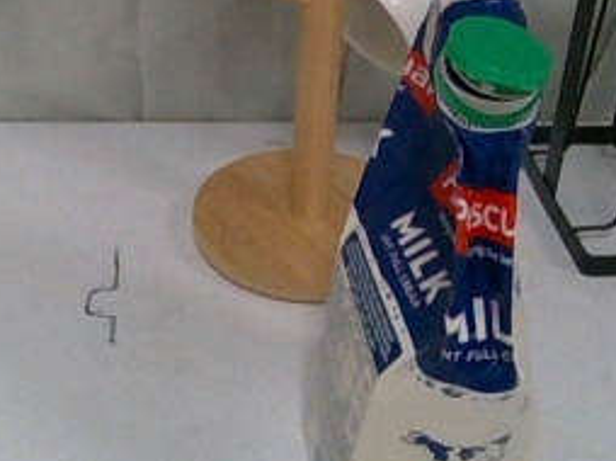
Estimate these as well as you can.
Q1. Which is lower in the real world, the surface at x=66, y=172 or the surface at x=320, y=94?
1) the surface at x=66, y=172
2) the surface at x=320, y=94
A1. 1)

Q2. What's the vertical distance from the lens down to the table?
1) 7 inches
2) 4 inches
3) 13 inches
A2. 3)

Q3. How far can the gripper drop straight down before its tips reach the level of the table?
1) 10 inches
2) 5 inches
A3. 1)

